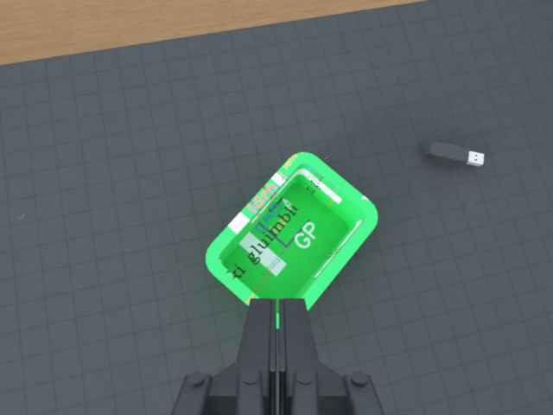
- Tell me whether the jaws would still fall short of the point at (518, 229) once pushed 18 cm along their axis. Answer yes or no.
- No.
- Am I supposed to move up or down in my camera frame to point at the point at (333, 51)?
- To point straight at the point at (333, 51), the robot's hand shifts in its camera picture up.
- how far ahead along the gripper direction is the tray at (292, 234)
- Looking down the gripper's axis, the fingertips are behind the tray by 11.9 cm.
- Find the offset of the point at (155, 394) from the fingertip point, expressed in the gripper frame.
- For the tool tip to get to the point at (155, 394), move it 7.5 cm left, 9.8 cm down and 6.2 cm forward.
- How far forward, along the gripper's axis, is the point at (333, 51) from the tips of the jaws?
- The gripper's remaining advance to be level with the point at (333, 51) is 20.1 cm.
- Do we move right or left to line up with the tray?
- Compared with the jaws, the tray is off to the right.
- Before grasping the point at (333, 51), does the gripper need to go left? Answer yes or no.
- No.
